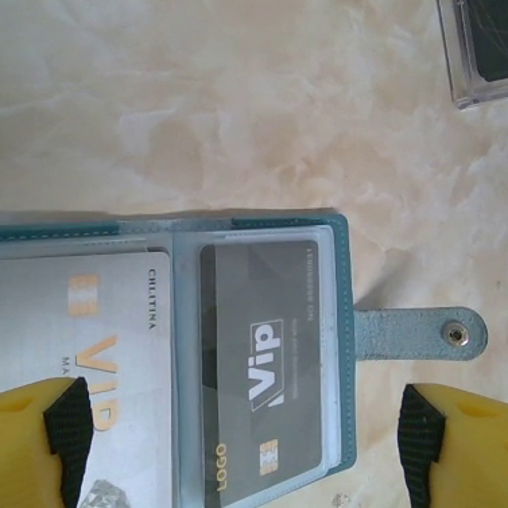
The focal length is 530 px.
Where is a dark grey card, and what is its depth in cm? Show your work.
Pixel: (258, 372)
Endpoints: (258, 243), (263, 490)
Size in the image = sqrt((263 - 258)**2 + (490 - 243)**2) = 247 px
Real size ~ 8.5 cm
Distance = focal length * real size / size in the image = 530 * 8.5 / 247 = 18.2 cm
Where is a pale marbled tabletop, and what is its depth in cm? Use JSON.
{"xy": [90, 47], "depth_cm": 16.2}
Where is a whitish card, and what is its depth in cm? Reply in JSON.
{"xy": [76, 330], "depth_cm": 14.5}
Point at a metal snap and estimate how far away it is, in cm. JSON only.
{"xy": [457, 334], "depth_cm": 21.6}
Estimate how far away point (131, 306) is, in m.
0.15
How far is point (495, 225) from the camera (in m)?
0.30
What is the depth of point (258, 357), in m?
0.18
